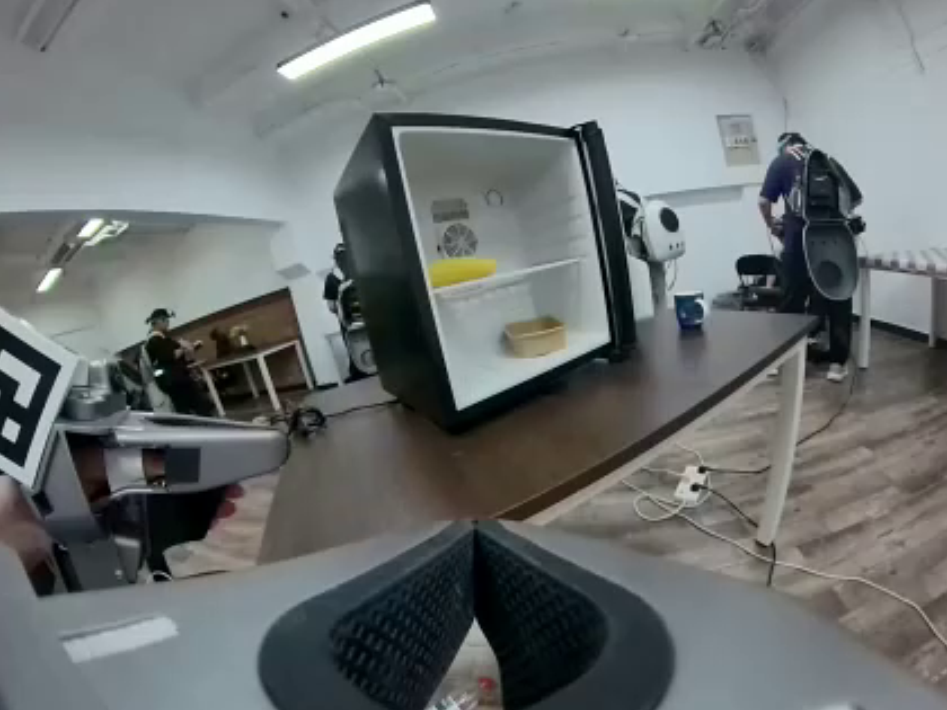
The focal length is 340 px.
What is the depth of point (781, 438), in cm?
74.7
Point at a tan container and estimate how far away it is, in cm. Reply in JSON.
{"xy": [537, 336], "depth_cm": 65.0}
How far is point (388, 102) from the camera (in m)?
2.965
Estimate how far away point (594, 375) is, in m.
0.659
